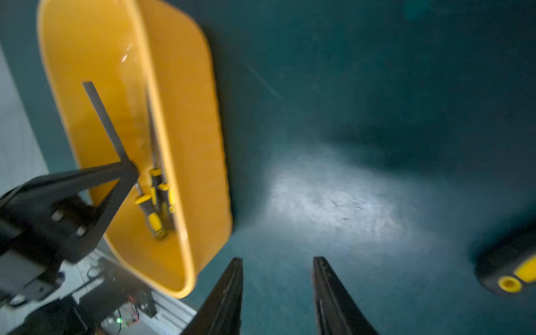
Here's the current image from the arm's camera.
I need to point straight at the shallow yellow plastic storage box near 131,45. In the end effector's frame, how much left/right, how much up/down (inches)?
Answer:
It's 6.2 inches left and 4.2 inches up in the gripper's frame.
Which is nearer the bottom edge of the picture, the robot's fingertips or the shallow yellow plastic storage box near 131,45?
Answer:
The robot's fingertips are closer to the bottom edge than the shallow yellow plastic storage box near 131,45.
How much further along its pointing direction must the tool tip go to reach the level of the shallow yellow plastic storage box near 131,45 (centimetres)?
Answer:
18.3 centimetres forward.
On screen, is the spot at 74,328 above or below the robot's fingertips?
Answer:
The spot at 74,328 appears below the robot's fingertips in the image.
